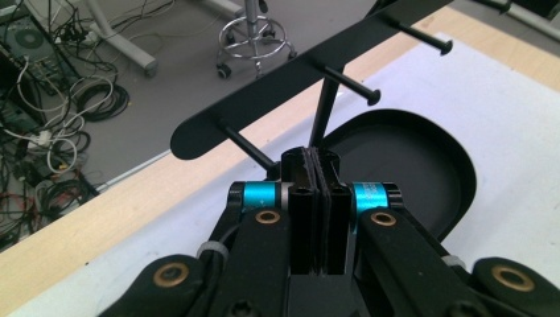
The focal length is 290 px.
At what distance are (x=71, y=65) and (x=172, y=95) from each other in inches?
18.81

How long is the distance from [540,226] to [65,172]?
4.488 ft

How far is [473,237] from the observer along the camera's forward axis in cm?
29.2

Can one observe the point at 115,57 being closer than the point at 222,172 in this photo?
No

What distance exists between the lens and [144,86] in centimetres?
135.2

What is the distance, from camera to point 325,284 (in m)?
0.265

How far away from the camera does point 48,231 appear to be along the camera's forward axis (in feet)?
1.040

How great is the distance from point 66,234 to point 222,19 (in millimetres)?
1604

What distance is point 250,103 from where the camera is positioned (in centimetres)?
14.4

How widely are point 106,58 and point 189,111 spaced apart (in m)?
0.605

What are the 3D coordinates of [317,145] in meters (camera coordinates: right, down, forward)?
(0.035, -0.012, 0.270)

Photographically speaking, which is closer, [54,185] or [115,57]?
[54,185]

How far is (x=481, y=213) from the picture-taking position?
12.06 inches

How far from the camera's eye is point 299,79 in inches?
6.22

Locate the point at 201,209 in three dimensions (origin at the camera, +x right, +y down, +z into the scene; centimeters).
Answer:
(-8.5, 5.5, 30.9)

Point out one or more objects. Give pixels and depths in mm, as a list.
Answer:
- bar (297,73): 155 mm

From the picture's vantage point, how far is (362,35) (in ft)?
0.568

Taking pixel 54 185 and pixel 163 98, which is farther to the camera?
pixel 163 98
